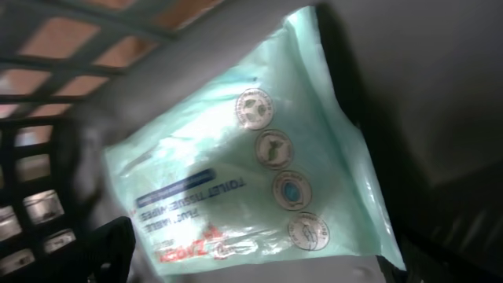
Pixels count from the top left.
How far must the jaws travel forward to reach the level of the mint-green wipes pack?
1.4cm

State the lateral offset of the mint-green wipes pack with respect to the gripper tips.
0.3cm to the left

